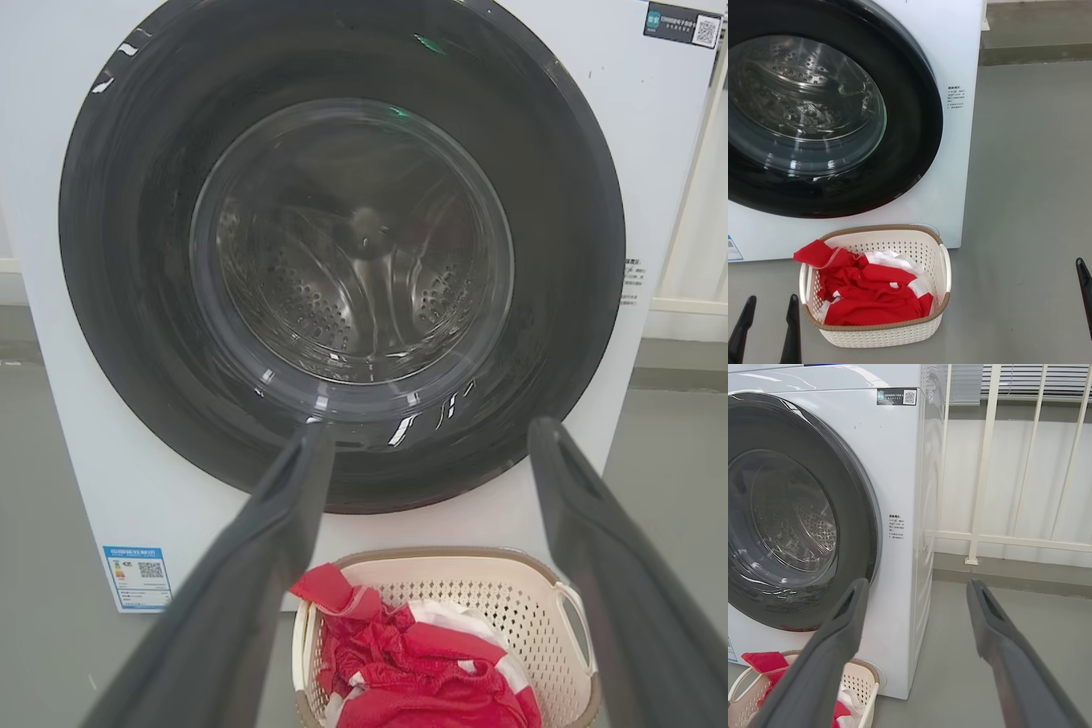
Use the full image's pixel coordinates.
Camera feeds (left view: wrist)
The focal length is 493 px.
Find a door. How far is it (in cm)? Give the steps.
Location: (570, 203)
Endpoints: (62, 257), (623, 257)
Size in the image = 623 - 62 = 561 px
True size: about 47.7 cm
Distance = focal length * true size / size in the image = 493 * 47.7 / 561 = 41.9 cm
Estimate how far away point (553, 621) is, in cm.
56.8
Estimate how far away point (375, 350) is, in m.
0.533
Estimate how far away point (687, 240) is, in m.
1.530
